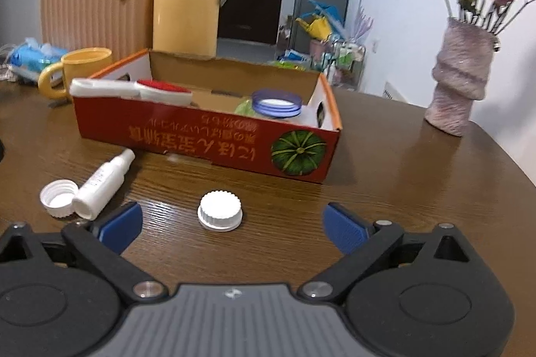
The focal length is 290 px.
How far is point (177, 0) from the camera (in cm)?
51.1
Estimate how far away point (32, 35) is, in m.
2.940
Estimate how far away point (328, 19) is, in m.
2.363
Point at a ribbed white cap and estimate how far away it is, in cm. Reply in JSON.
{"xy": [219, 211], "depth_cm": 25.0}
